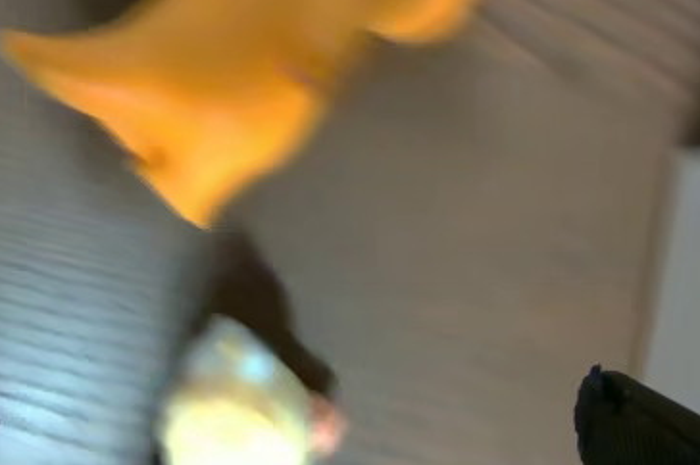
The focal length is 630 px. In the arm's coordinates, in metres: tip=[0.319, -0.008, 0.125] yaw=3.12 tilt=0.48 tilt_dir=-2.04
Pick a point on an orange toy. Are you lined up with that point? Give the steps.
Orange toy: pixel (206, 75)
Going straight down, the gripper lands at: (193, 263)
Error right in the image ~ -0.002 m
Error up in the image ~ 0.060 m
Image right, in the arm's axes = (cos(yaw), sin(yaw)) = (cos(3.12), sin(3.12)) = (-1.000, 0.022)
Image up, in the arm's axes = (-sin(yaw), cos(yaw)) = (-0.022, -1.000)
Move = error right * image right + error up * image up = -0.002 * (-1.000, 0.022) + 0.060 * (-0.022, -1.000) = (0.001, -0.060) m
New position = tip + move = (0.319, -0.008) + (0.001, -0.060) = (0.320, -0.068) m
Distance to move = sqrt(0.001**2 + (-0.060)**2) = 0.060 m
Lined up (within 0.02 m)? 0.060 >= 0.02, so no
